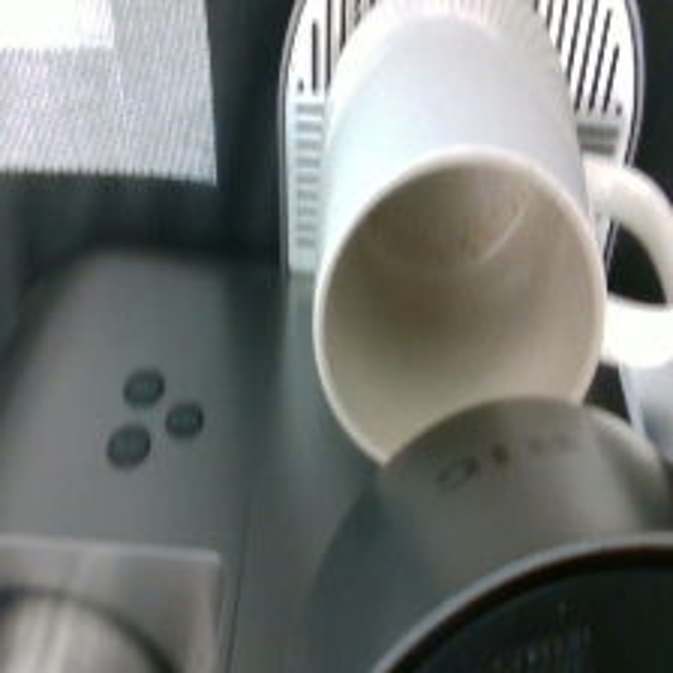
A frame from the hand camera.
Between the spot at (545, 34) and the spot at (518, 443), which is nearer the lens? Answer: The spot at (518, 443)
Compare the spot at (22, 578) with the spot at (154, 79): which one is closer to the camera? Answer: The spot at (22, 578)
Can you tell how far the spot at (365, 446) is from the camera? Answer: 0.267 meters
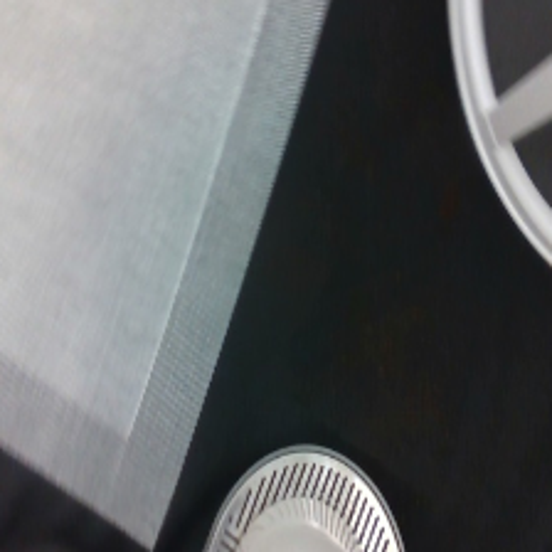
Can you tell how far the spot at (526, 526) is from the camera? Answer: 0.457 meters
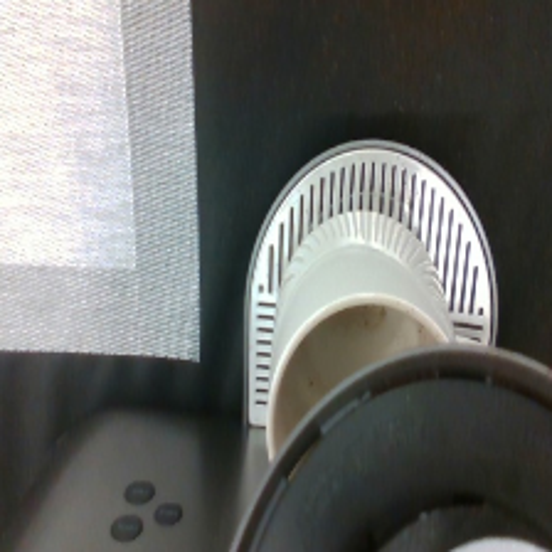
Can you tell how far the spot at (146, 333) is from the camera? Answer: 0.404 meters
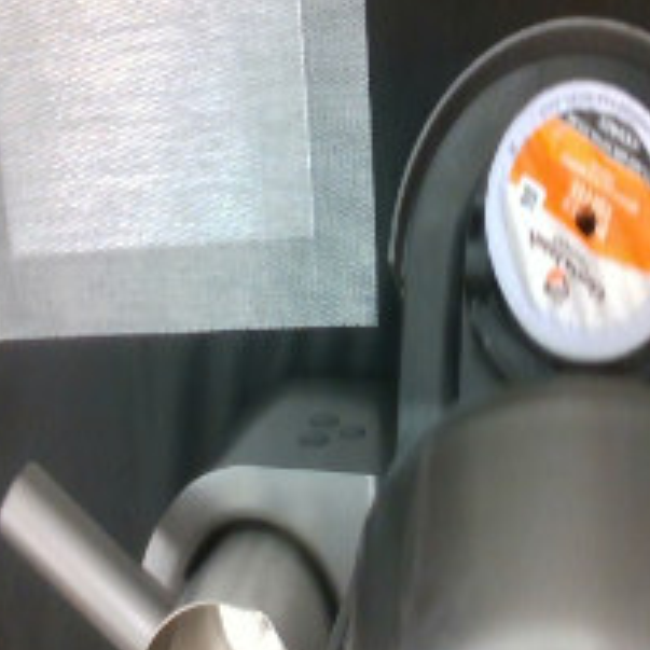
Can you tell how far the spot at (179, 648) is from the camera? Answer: 0.420 meters
